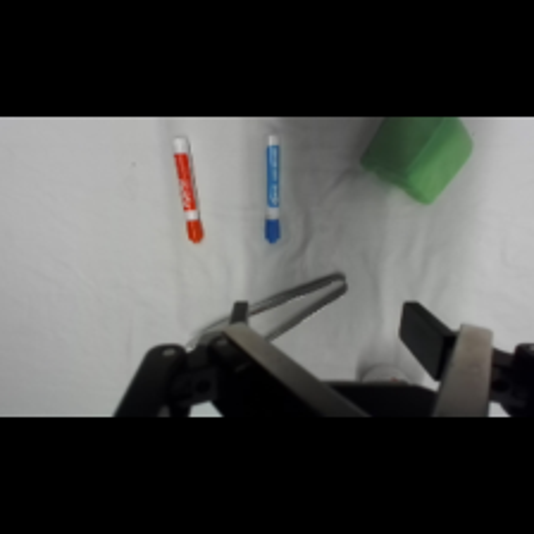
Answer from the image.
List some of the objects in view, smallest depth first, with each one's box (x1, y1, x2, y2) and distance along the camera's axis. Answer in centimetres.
green block: [362, 117, 472, 205]; 29.8 cm
red marker: [174, 138, 205, 243]; 34.7 cm
blue marker: [265, 136, 281, 243]; 36.7 cm
metal tongs: [186, 274, 348, 350]; 39.0 cm
white round object: [362, 365, 410, 384]; 41.8 cm

